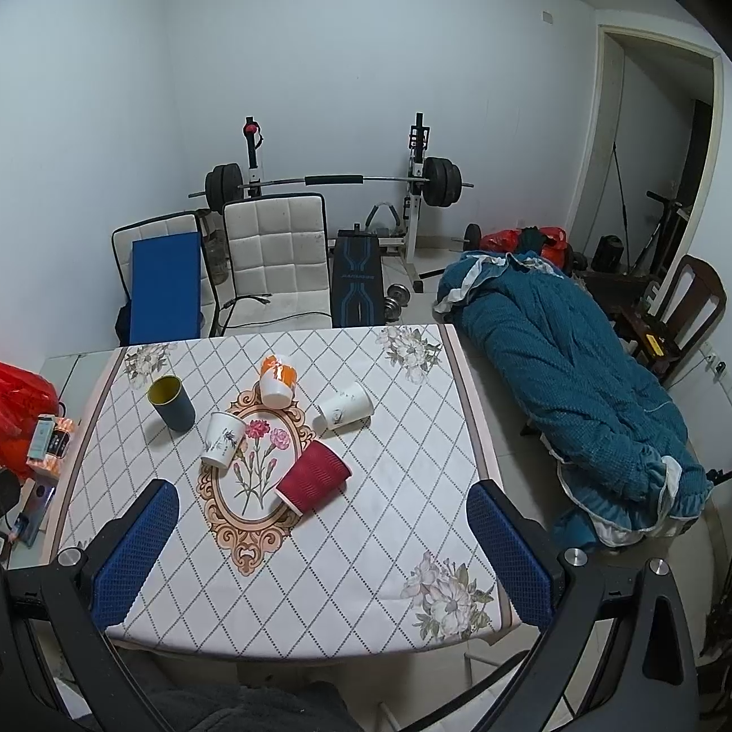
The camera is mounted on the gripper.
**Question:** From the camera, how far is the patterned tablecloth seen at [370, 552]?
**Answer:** 19.8 in

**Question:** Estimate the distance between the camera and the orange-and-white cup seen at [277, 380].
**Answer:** 25.8 in

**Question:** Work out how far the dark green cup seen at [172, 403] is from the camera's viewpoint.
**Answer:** 23.2 in

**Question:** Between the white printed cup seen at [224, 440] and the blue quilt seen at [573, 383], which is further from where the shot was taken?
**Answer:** The blue quilt

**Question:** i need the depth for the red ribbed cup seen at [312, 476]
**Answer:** 20.7 in

